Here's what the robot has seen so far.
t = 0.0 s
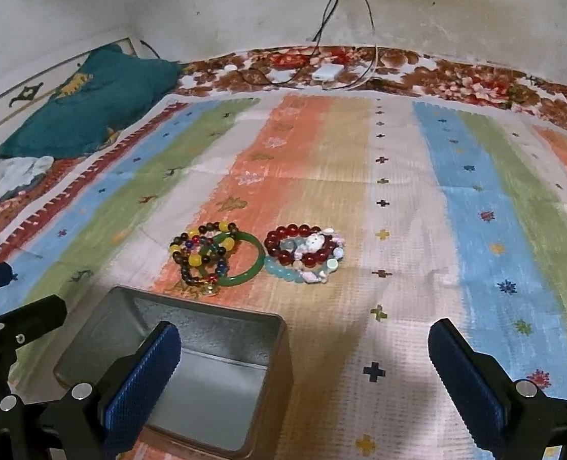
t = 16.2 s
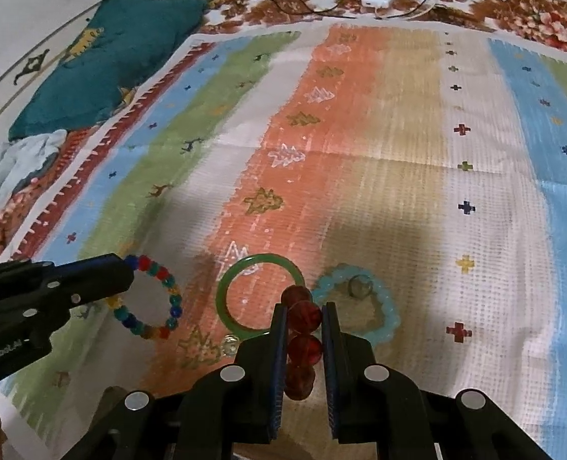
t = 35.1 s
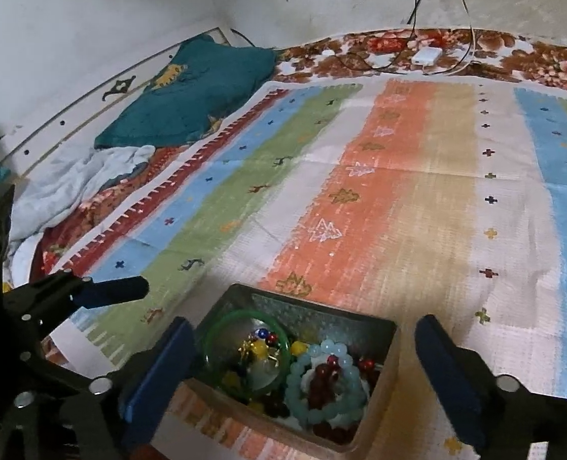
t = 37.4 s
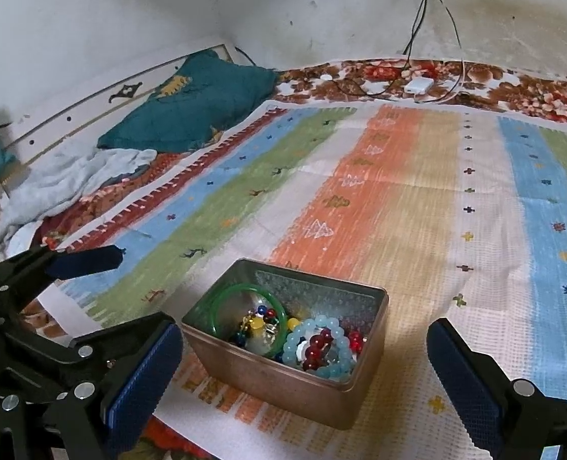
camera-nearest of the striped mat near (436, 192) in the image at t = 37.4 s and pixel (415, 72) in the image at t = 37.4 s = the striped mat near (436, 192) in the image at t = 37.4 s
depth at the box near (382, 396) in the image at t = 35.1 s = 16.2 centimeters
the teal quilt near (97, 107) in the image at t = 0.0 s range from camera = 68.5 centimeters
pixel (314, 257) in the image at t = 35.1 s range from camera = 34.2 centimeters
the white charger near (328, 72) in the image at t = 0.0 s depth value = 87.8 centimeters
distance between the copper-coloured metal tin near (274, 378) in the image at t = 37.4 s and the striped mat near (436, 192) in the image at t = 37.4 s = 36.4 centimeters
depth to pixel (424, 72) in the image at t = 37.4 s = 91.4 centimeters
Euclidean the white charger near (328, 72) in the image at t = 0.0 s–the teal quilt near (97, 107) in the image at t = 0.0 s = 68.4 centimeters
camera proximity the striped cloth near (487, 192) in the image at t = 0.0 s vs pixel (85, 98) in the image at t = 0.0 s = the striped cloth near (487, 192) in the image at t = 0.0 s
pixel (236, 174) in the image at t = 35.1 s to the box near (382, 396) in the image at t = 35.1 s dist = 45.5 centimeters
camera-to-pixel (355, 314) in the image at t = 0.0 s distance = 25.6 centimeters
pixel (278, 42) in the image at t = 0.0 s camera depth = 101.8 centimeters
